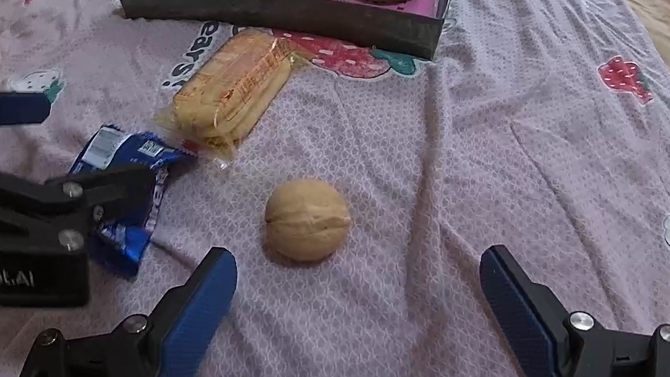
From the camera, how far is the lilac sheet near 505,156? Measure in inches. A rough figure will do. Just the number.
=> 7
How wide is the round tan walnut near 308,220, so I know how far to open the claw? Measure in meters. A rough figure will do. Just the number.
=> 0.03
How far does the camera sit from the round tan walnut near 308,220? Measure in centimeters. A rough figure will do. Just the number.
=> 13
